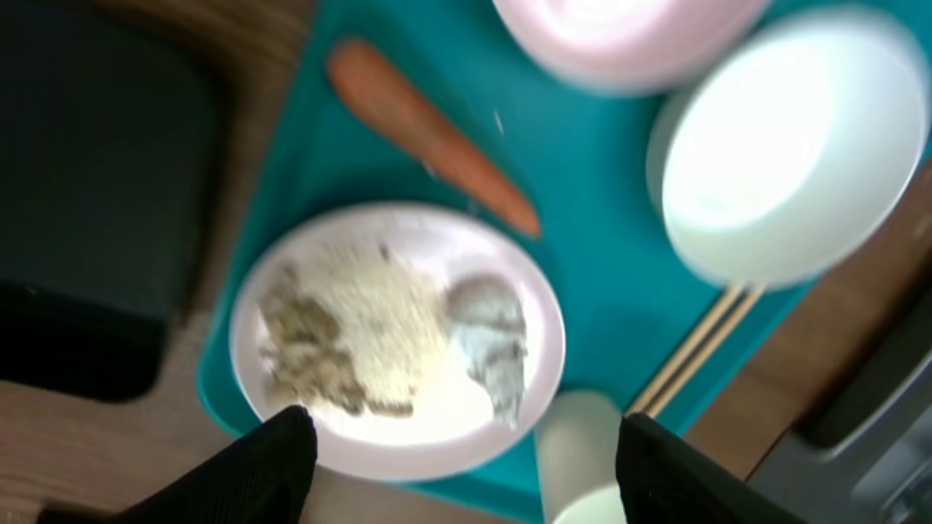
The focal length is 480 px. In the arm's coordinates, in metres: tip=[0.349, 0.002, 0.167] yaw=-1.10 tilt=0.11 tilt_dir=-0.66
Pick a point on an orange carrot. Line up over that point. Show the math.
Orange carrot: at (376, 92)
Going straight down, the gripper lands at: (436, 198)
Error right in the image ≈ -0.025 m
Error up in the image ≈ 0.054 m
Image right, in the arm's axes = (cos(yaw), sin(yaw)) = (cos(-1.10), sin(-1.10)) = (0.454, -0.891)
Image up, in the arm's axes = (-sin(yaw), cos(yaw)) = (0.891, 0.454)
Move = error right × image right + error up × image up = -0.025 × (0.454, -0.891) + 0.054 × (0.891, 0.454) = (0.037, 0.047) m
Goal = tip + move = (0.349, 0.002) + (0.037, 0.047) = (0.386, 0.049) m
Length of the move = √(0.037² + 0.047²) = 0.060 m
Lined up before the move (within 0.02 m)? 0.060 ≥ 0.02, so no
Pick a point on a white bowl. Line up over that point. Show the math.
White bowl: at (788, 144)
Going straight down, the gripper lands at: (436, 198)
Error right in the image ≈ 0.185 m
Error up in the image ≈ 0.029 m
Image right, in the arm's axes = (cos(yaw), sin(yaw)) = (cos(-1.10), sin(-1.10)) = (0.454, -0.891)
Image up, in the arm's axes = (-sin(yaw), cos(yaw)) = (0.891, 0.454)
Move = error right × image right + error up × image up = 0.185 × (0.454, -0.891) + 0.029 × (0.891, 0.454) = (0.110, -0.152) m
Goal = tip + move = (0.349, 0.002) + (0.110, -0.152) = (0.459, -0.150) m
Length of the move = √(0.110² + (-0.152)²) = 0.188 m
Lined up before the move (within 0.02 m)? 0.188 ≥ 0.02, so no
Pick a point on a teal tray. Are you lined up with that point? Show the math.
Teal tray: at (571, 144)
Going straight down, the gripper lands at: (436, 198)
Error right in the image ≈ 0.070 m
Error up in the image ≈ 0.028 m
Image right, in the arm's axes = (cos(yaw), sin(yaw)) = (cos(-1.10), sin(-1.10)) = (0.454, -0.891)
Image up, in the arm's axes = (-sin(yaw), cos(yaw)) = (0.891, 0.454)
Move = error right × image right + error up × image up = 0.070 × (0.454, -0.891) + 0.028 × (0.891, 0.454) = (0.057, -0.050) m
Goal = tip + move = (0.349, 0.002) + (0.057, -0.050) = (0.406, -0.048) m
Length of the move = √(0.057² + (-0.050)²) = 0.076 m
Lined up (within 0.02 m)? 0.076 ≥ 0.02, so no
